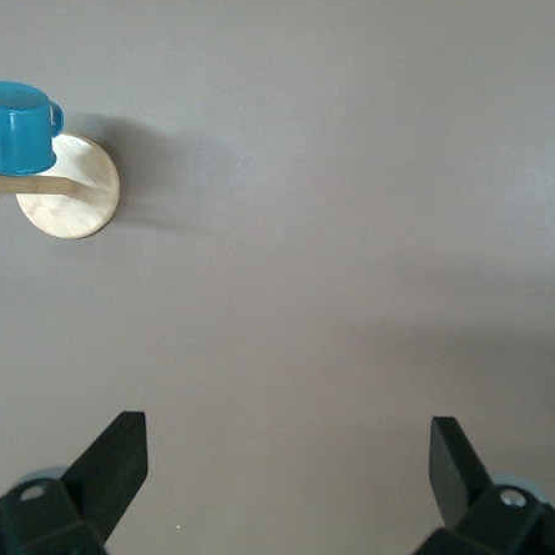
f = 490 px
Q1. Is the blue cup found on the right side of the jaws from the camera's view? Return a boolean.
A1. False

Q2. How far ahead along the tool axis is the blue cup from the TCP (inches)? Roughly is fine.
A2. ~12 inches

